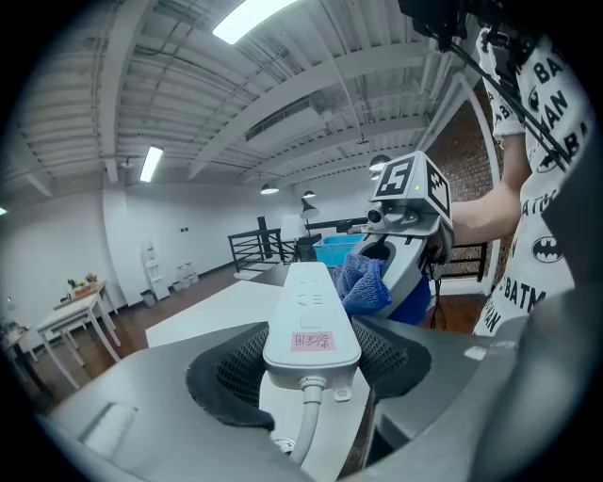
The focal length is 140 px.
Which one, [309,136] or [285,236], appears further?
[309,136]

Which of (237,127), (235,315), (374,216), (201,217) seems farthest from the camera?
(201,217)

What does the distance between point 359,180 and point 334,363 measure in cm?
566.3

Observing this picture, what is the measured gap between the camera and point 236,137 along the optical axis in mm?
2005

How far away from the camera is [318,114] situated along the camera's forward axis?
1.73 m

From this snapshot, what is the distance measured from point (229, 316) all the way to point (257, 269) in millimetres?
2587

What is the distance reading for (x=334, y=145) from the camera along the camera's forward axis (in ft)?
9.67

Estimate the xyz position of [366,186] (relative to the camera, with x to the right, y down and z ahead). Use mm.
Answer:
(2255, -2058, 4717)

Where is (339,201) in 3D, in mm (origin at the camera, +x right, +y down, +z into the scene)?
(1329, -1587, 5223)

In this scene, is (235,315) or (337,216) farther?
(337,216)

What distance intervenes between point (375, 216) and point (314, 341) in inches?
6.00

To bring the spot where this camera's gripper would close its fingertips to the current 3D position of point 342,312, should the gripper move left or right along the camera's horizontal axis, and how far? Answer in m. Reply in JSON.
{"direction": "right", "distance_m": 0.023}

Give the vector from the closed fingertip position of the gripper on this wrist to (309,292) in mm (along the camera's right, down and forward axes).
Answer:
(-4, -6, 21)

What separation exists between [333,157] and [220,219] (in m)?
4.17

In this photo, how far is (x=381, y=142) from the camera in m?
3.35

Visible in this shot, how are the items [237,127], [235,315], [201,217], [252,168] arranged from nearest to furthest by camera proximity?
[235,315] < [237,127] < [201,217] < [252,168]

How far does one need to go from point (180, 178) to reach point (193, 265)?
237.4 cm

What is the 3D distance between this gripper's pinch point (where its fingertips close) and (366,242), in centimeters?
11.8

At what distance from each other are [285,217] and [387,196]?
3.005 feet

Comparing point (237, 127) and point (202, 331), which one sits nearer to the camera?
point (202, 331)

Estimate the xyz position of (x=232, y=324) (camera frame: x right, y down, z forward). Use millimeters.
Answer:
(-267, 299, 447)

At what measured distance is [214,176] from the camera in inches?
145.77

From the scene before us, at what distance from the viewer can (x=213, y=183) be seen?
370.8 cm

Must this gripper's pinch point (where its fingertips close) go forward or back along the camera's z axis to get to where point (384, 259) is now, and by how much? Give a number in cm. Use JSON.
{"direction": "forward", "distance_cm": 5.4}

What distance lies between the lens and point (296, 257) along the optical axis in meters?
1.09

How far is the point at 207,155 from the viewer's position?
8.068ft

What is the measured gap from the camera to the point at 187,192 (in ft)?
10.21
